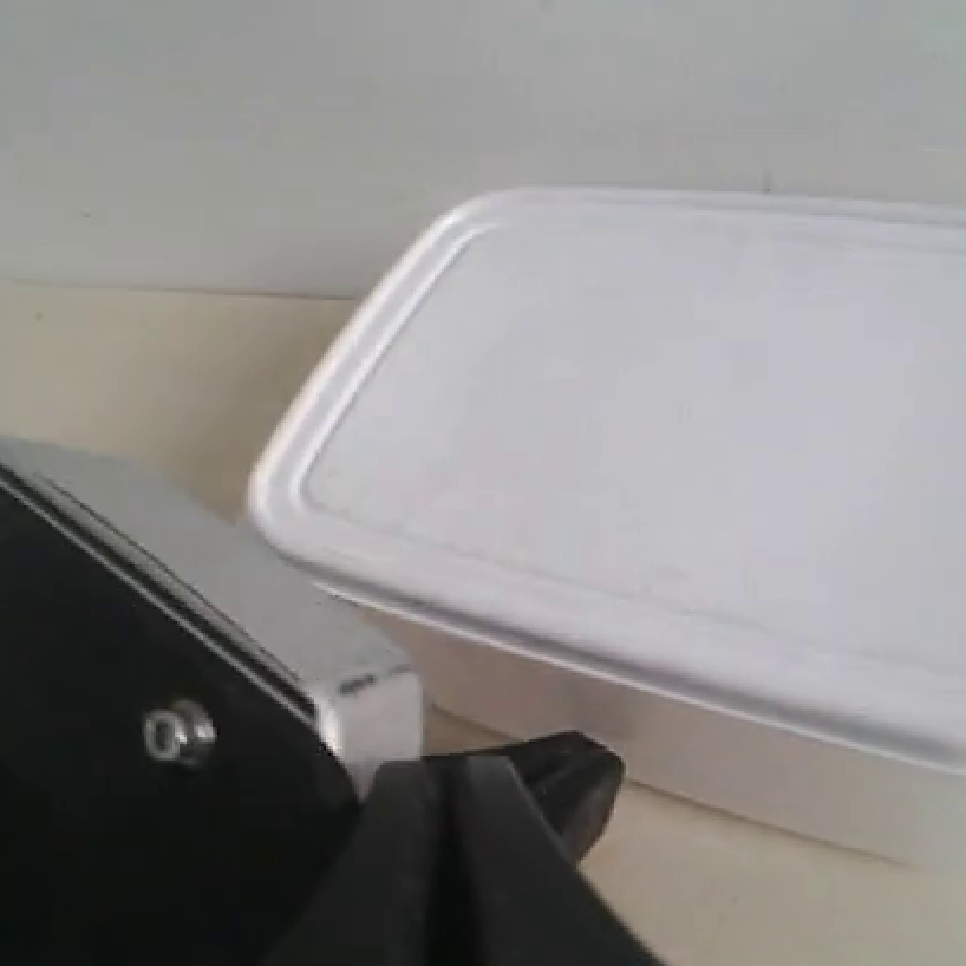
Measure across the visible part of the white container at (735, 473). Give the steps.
Physical size ≈ 15.1 cm
Edge pixels: (694, 797), (748, 200)
Apparent size = √((748 - 694)² + (797 - 200)²) = 599 px
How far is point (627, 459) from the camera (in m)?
0.260
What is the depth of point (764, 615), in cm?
22.6
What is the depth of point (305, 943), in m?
0.082
